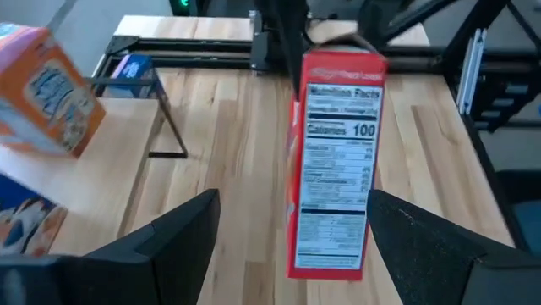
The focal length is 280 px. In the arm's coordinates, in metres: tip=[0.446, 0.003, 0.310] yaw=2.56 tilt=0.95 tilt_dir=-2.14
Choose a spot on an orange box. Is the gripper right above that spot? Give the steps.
Orange box: at (51, 110)
Where the gripper would land: (292, 238)
Offset right in the image: about -0.230 m
Offset up in the image: about 0.141 m
Image right, in the arm's axes = (cos(yaw), sin(yaw)) = (cos(2.56), sin(2.56)) = (-0.836, 0.549)
Image up, in the arm's axes = (-sin(yaw), cos(yaw)) = (-0.549, -0.836)
Move = offset right * image right + offset up * image up = -0.230 * (-0.836, 0.549) + 0.141 * (-0.549, -0.836) = (0.115, -0.244) m
Goal = tip + move = (0.446, 0.003) + (0.115, -0.244) = (0.561, -0.241) m
Distance to move = sqrt(0.115^2 + (-0.244)^2) = 0.270 m
Lined up (within 0.02 m)? 0.270 >= 0.02, so no
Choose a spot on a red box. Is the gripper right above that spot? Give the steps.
Red box: at (335, 114)
Where the gripper would land: (292, 238)
Offset right in the image: about 0.020 m
Offset up in the image: about 0.044 m
Image right, in the arm's axes = (cos(yaw), sin(yaw)) = (cos(2.56), sin(2.56)) = (-0.836, 0.549)
Image up, in the arm's axes = (-sin(yaw), cos(yaw)) = (-0.549, -0.836)
Move = offset right * image right + offset up * image up = 0.020 * (-0.836, 0.549) + 0.044 * (-0.549, -0.836) = (-0.041, -0.026) m
Goal = tip + move = (0.446, 0.003) + (-0.041, -0.026) = (0.405, -0.023) m
Distance to move = sqrt((-0.041)^2 + (-0.026)^2) = 0.049 m
Lined up (within 0.02 m)? 0.049 >= 0.02, so no
